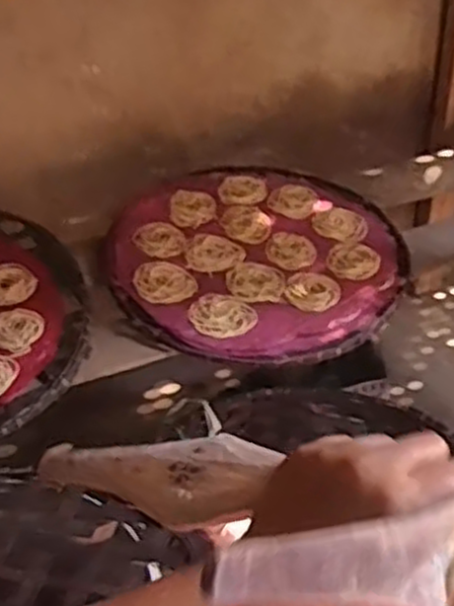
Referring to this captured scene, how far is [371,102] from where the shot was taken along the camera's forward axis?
1433 mm

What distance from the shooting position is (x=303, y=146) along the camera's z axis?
4.743 feet

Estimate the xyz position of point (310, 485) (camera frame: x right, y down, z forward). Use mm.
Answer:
(41, 91, 387)

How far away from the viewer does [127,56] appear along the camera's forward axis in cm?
125.0

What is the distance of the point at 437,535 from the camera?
33.8 cm

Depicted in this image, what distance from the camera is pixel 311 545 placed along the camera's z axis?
11.37 inches

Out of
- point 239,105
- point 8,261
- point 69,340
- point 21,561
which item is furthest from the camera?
point 239,105

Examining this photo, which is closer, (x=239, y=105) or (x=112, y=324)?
(x=112, y=324)

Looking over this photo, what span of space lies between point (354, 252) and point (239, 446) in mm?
610

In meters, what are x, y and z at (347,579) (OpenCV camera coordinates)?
(0.047, 0.109, 0.301)

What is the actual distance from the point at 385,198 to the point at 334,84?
274mm

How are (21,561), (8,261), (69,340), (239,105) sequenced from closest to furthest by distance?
1. (21,561)
2. (69,340)
3. (8,261)
4. (239,105)

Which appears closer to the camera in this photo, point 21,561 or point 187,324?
point 21,561

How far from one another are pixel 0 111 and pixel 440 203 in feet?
2.603

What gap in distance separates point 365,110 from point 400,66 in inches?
3.39

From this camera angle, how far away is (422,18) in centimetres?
138.3

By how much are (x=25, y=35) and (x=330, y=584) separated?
1031 mm

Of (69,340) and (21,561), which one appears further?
(69,340)

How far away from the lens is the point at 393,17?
1.359 metres

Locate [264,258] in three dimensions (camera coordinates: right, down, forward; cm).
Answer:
(4.7, -5.5, 104.8)

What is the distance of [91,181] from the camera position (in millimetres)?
1325

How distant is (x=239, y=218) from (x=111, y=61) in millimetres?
335

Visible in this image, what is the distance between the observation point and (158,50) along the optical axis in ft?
4.155
